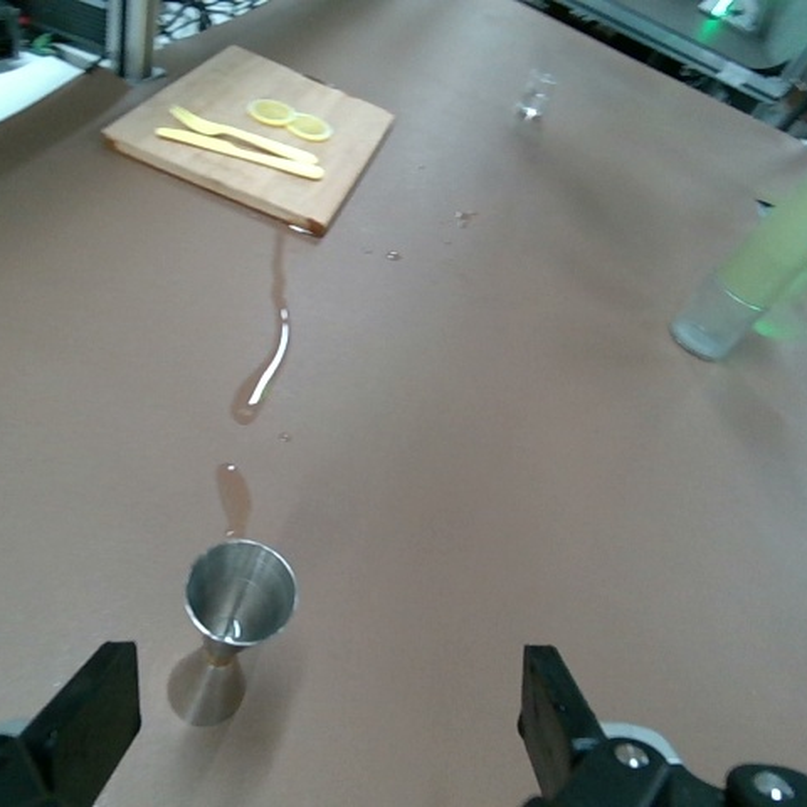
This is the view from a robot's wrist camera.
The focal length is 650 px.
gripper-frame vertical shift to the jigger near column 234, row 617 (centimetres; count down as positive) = 4.8
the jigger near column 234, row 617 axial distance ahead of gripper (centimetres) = 14.0
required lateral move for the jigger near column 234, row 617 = left
